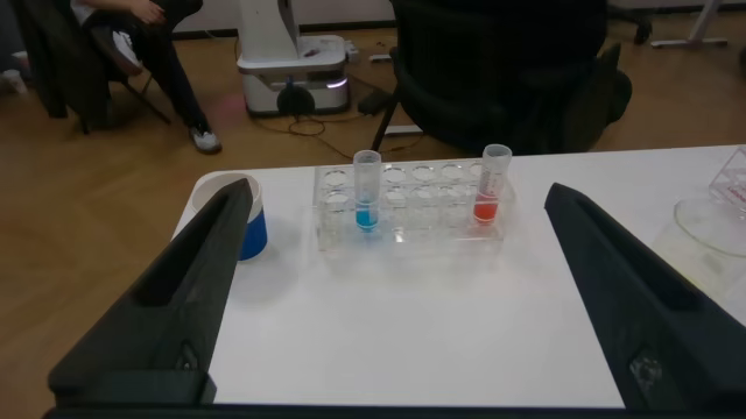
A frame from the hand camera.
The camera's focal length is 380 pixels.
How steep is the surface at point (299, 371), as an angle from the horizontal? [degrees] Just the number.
0
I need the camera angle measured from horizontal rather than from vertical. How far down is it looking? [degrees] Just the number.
45
